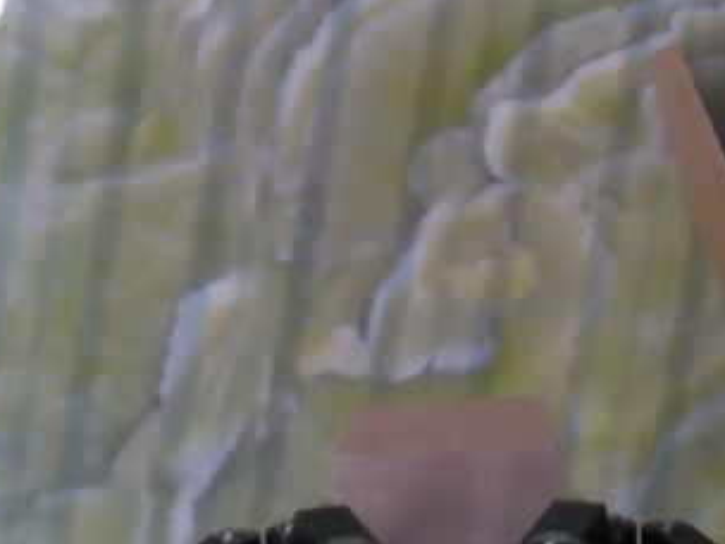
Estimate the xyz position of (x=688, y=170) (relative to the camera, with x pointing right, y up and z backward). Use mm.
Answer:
(122, 38, -392)

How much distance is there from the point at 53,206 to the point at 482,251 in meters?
0.172

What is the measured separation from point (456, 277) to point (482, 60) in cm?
8.8

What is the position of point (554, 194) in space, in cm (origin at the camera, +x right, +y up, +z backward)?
(7.7, 3.1, -42.6)

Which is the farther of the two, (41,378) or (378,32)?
(41,378)

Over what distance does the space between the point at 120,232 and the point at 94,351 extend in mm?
49

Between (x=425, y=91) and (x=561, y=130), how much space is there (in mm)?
56

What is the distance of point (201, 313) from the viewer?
0.444 meters

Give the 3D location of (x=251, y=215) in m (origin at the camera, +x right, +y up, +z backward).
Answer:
(-0.044, 0.023, -0.438)

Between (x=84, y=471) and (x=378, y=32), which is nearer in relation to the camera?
(x=378, y=32)

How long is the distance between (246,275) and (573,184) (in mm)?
136

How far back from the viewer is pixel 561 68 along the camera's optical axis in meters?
0.420

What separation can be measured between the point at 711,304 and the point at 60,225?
0.862 feet

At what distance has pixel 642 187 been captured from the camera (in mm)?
422

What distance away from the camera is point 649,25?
41.5cm

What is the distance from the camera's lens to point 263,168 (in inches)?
17.12

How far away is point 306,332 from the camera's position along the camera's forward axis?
0.441 meters

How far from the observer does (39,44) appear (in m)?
0.437

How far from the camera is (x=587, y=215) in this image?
0.425 metres

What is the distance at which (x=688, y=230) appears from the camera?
0.422 metres
